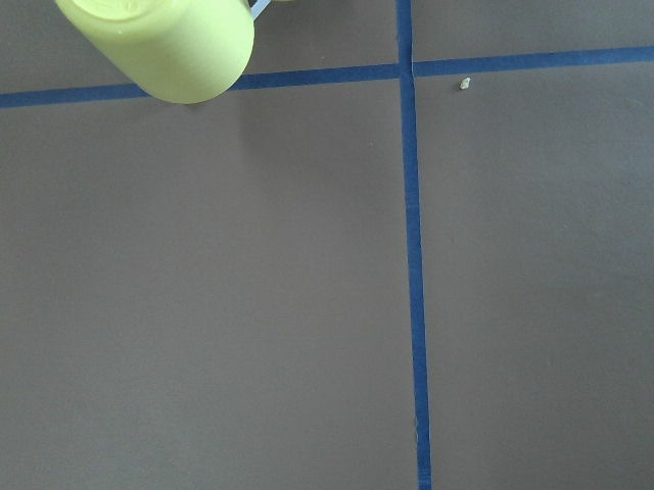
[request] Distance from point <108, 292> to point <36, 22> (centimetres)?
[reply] About 19.6 centimetres
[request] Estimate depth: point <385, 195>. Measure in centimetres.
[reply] About 33.5 centimetres
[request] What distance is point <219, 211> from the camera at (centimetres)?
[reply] About 34.0 centimetres
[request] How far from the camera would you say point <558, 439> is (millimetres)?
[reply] About 351 millimetres
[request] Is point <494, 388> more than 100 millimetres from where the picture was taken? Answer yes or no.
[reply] Yes
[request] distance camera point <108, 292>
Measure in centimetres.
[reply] About 35.0 centimetres
